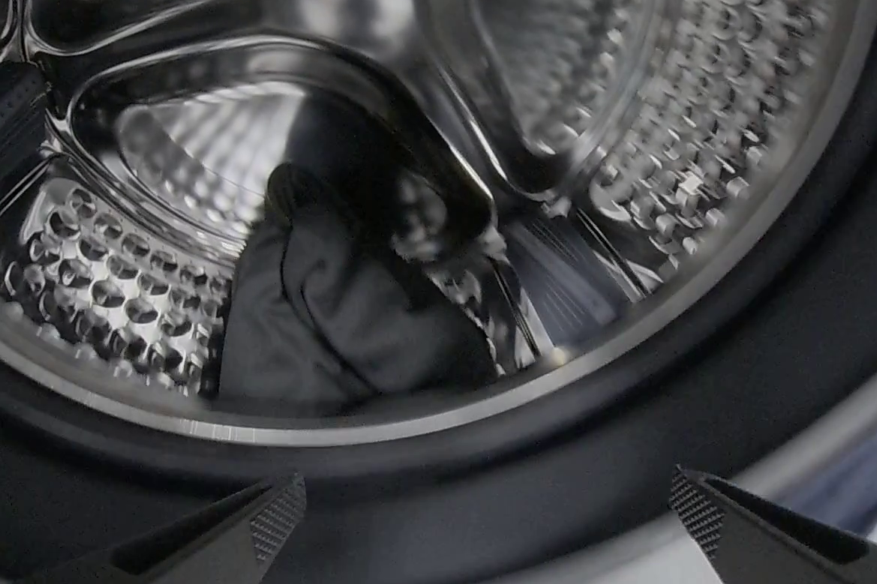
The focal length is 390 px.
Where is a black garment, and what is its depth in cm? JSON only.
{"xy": [332, 326], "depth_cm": 21.6}
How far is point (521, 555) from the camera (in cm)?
12.1
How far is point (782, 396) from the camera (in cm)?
10.7
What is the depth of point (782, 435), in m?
0.103
